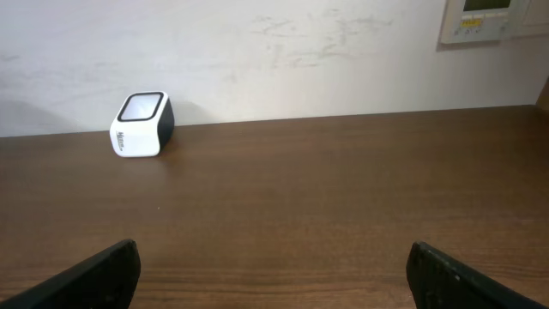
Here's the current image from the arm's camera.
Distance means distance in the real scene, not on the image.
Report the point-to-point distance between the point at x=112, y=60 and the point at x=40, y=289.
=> 24.6 inches
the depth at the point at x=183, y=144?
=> 21.9 inches
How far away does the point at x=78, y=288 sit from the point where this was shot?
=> 2.6 inches
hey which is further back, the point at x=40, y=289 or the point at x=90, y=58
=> the point at x=90, y=58
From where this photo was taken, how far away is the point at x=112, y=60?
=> 22.6 inches
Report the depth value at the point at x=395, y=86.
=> 23.8 inches
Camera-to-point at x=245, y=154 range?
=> 20.0 inches
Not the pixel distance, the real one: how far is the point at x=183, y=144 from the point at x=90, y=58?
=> 10.5 inches
